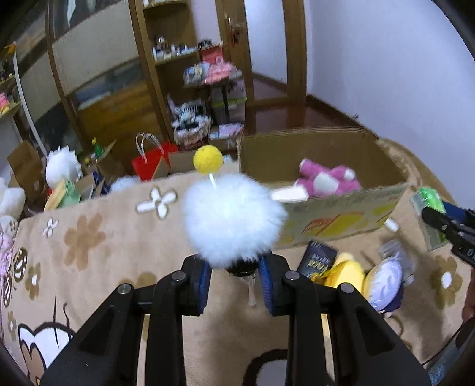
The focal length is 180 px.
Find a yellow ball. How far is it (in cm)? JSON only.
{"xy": [208, 159], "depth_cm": 8.8}
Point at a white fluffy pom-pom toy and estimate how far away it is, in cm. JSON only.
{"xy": [234, 217], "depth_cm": 8.5}
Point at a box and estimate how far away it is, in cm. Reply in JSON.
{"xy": [341, 211], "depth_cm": 19.6}
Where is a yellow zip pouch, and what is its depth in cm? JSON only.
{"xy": [344, 270], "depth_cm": 16.9}
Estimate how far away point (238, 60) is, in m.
1.42
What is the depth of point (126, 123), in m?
1.11
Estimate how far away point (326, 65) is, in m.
1.33
